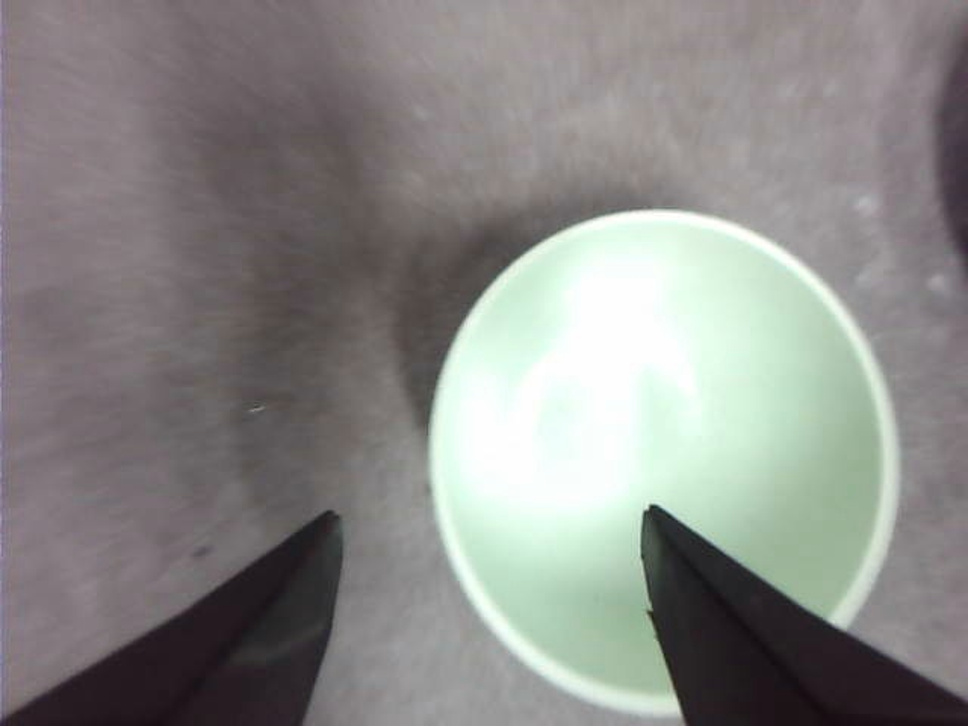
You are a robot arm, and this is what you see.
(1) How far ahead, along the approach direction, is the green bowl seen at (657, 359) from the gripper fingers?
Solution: 126 millimetres
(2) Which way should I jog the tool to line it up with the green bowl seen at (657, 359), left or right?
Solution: Right
